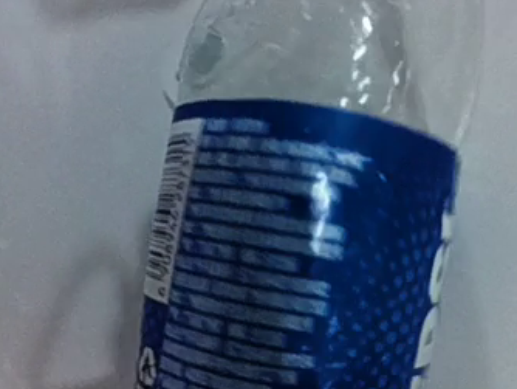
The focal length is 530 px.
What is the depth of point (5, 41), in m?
0.201
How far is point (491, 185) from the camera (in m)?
0.125
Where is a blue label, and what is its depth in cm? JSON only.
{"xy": [299, 234], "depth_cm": 7.8}
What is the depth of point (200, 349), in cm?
7.9
